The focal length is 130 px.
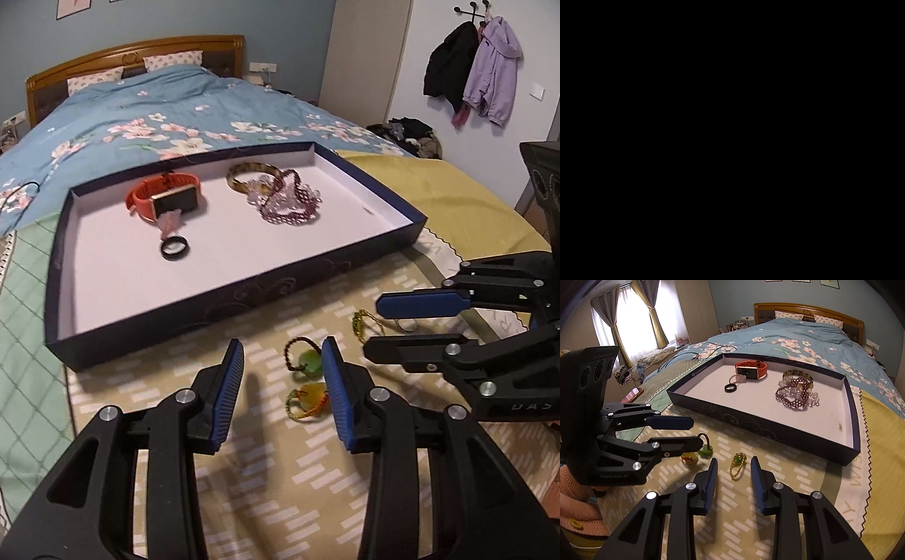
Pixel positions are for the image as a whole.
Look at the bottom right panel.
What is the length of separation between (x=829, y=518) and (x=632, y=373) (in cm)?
226.5

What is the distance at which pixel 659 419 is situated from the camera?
0.139 metres

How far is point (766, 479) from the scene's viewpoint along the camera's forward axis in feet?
0.286

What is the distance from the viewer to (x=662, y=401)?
9.96 inches

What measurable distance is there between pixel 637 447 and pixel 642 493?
0.085 meters

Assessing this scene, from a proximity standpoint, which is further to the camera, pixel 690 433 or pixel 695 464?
pixel 690 433

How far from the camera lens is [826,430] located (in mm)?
144

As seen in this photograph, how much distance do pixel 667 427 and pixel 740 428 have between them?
3.63 inches

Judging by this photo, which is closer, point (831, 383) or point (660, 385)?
point (831, 383)

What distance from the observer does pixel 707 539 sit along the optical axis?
0.291ft

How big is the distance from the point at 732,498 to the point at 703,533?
1.81 inches

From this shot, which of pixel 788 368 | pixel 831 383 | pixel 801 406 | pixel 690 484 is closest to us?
pixel 690 484

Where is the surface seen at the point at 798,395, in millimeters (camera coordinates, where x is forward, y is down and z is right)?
(183, -53, 101)

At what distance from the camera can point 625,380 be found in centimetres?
136.9

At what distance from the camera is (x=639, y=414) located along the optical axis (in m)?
0.129

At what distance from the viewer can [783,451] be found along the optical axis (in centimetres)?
13.8

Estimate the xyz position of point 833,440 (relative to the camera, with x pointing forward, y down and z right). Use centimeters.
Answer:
(13.3, 1.4, 12.8)
